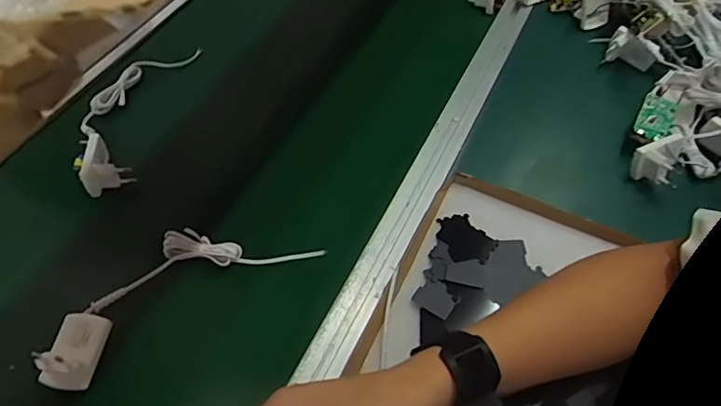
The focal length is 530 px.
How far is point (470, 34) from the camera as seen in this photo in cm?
71.5

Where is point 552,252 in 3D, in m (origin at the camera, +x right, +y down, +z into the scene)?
(0.186, 0.048, 0.508)

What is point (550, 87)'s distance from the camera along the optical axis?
0.692m

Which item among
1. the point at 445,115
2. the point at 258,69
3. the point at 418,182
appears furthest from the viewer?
the point at 258,69

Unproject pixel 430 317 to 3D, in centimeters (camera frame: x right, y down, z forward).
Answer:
(6.2, 10.0, 46.1)

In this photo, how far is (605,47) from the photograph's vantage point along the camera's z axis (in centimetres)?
72.2

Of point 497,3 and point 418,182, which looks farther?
point 497,3

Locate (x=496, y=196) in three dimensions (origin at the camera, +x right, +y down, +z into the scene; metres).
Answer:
(0.141, -0.006, 0.541)

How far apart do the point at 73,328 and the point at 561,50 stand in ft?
2.201

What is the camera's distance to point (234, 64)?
69.5cm

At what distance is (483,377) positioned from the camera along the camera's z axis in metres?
0.357

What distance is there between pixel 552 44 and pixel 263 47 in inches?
15.76

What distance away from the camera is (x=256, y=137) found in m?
0.717

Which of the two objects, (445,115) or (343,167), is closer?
(445,115)

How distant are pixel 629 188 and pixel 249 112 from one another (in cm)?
48.0

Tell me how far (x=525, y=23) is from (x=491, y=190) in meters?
0.339

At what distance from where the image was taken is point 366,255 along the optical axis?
514mm

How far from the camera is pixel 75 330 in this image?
1.450 feet

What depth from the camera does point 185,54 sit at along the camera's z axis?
67.8cm

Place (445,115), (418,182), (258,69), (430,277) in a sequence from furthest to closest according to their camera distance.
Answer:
(258,69), (445,115), (418,182), (430,277)

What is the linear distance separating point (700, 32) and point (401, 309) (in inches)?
21.29

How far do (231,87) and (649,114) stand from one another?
514 millimetres

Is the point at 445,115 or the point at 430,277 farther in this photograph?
the point at 445,115
